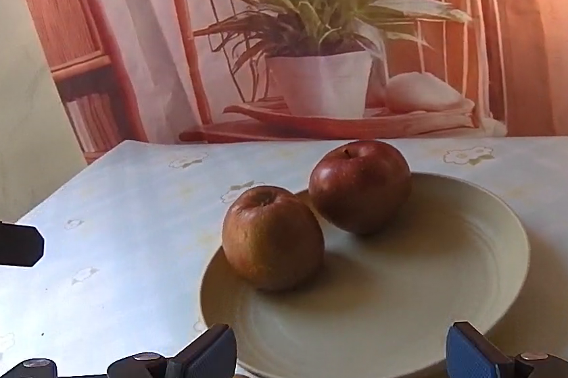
(1) To pass between the brownish apple near (272,236) and the red apple near (358,184) without going around either, which side of the brownish apple near (272,236) should the fingers skim past, left or right?
a. right
b. left
Solution: a.
(2) If a scanner bar swept this photo starting at its right side, which would it pass over sooner, the red apple near (358,184) or the brownish apple near (272,236)?
a. the red apple
b. the brownish apple
Solution: a.
